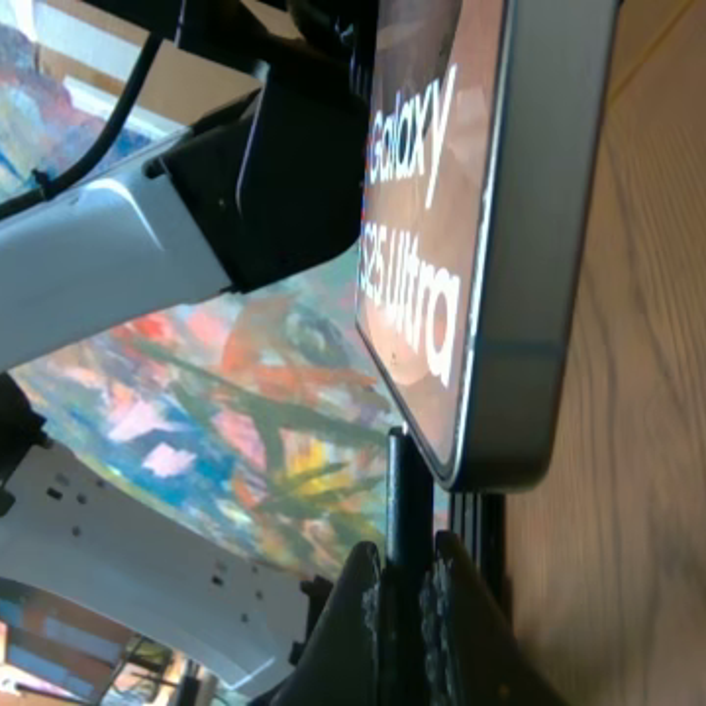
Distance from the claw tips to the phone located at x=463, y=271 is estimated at 5.8 cm.
